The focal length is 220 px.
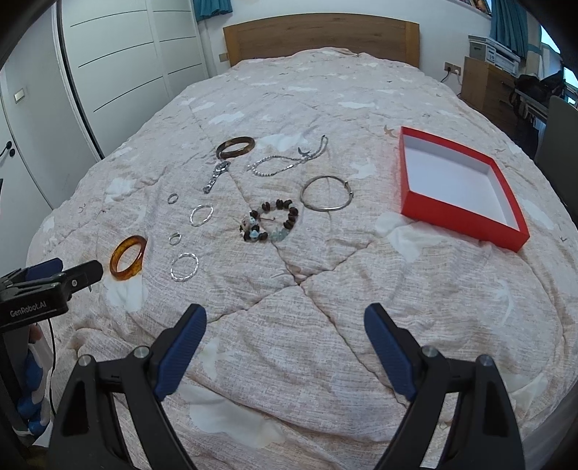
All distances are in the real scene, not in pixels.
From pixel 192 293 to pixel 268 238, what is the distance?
0.337 feet

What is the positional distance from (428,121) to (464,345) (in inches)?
22.20

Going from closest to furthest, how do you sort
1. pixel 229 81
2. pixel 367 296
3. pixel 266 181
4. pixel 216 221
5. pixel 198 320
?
pixel 198 320
pixel 367 296
pixel 216 221
pixel 266 181
pixel 229 81

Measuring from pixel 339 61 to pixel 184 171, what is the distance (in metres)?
1.277

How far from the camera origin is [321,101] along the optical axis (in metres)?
0.571

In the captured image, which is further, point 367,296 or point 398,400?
point 367,296

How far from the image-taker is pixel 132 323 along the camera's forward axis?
194mm

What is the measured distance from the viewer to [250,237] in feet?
0.835

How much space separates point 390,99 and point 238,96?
54.4 cm

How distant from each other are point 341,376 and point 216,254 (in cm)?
18.5

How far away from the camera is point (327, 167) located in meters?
0.318

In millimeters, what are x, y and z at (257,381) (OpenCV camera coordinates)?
(-25, 117, 151)

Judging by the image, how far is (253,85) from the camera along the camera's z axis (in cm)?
81.5

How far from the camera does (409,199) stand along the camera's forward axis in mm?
224

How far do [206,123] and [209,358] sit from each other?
58.3 centimetres

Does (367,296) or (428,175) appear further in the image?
(428,175)

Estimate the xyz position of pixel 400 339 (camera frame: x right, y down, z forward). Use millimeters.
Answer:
(44, 41, 73)

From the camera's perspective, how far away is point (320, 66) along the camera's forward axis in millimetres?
1000

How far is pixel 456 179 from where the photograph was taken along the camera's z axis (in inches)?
11.44

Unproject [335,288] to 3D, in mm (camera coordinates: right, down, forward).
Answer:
(42, 48, 197)

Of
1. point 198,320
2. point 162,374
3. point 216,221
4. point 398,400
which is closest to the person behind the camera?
point 162,374

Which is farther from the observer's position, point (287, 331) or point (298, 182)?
point (298, 182)

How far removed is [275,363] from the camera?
0.522ft
